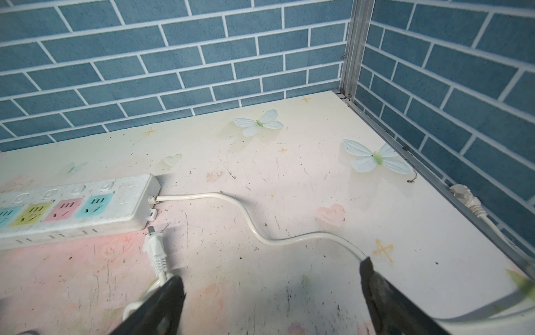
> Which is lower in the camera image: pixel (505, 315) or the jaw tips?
pixel (505, 315)
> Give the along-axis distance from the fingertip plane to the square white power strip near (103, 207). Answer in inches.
about 5.6 inches
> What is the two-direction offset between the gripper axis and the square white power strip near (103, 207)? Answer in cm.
22.5 centimeters left / 6.2 centimeters down
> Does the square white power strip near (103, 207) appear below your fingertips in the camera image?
no
